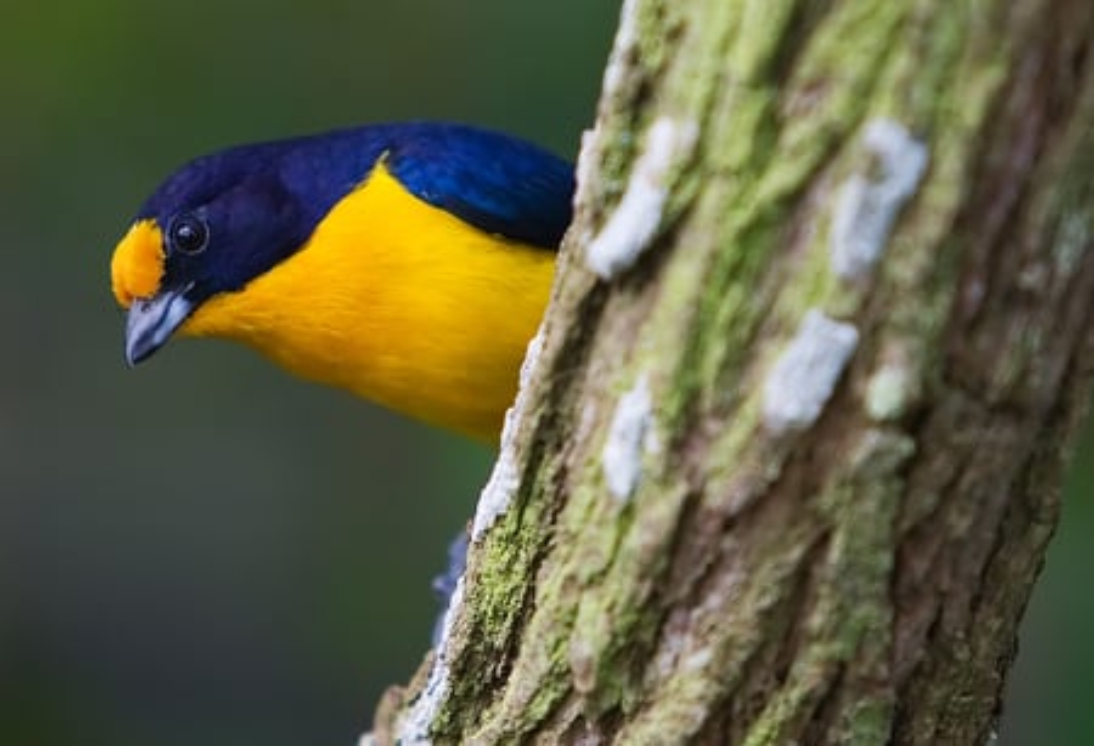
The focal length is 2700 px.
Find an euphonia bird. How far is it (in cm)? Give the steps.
Pixel: (361, 263)
Edge pixels: (113, 258), (550, 268)
Apparent size = √((550 - 113)² + (268 - 258)²) = 437 px
True size ≈ 6.2 cm
Depth = focal length × true size / apparent size = 2700 × 6.2 / 437 = 38.3 cm
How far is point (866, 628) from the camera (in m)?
0.265
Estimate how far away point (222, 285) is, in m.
0.387
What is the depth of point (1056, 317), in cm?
25.3
